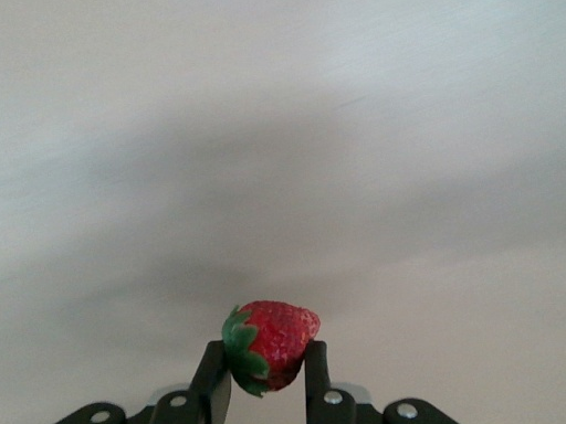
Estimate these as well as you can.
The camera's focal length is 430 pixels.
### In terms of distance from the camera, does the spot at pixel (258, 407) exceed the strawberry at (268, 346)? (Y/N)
Y

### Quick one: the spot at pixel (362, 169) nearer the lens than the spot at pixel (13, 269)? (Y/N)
Y

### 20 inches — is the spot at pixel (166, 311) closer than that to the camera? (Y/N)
Y

